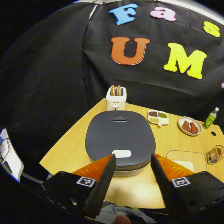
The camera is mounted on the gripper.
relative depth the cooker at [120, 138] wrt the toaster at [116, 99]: -26.8 cm.
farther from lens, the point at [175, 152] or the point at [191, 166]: The point at [175, 152].
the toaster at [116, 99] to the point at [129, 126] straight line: 26.4 cm.
